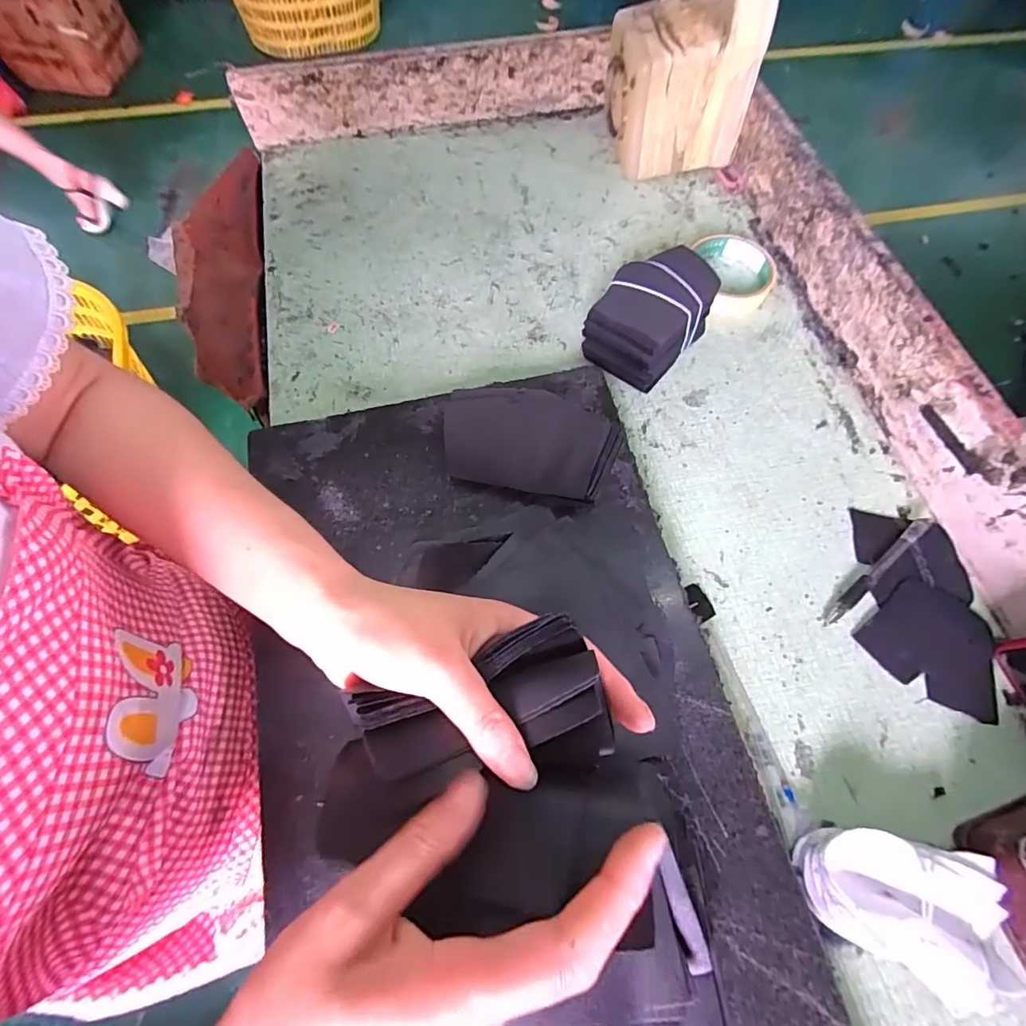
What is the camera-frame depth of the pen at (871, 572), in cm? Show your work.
Opposite edges: (928, 517), (823, 625)
True size across the view ≈ 11.4 cm
Size in pixels = √((928 − 823)² + (625 − 517)²) = 151 px
Focal length ≈ 500 px
Depth = focal length × true size / size in pixels = 500 × 11.4 / 151 = 37.7 cm
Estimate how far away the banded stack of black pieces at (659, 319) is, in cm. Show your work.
Opposite edges: (694, 251), (609, 373)
True size across the view ≈ 13.6 cm
Size in pixels = √((694 − 609)² + (373 − 251)²) = 149 px
Depth = focal length × true size / size in pixels = 500 × 13.6 / 149 = 45.6 cm
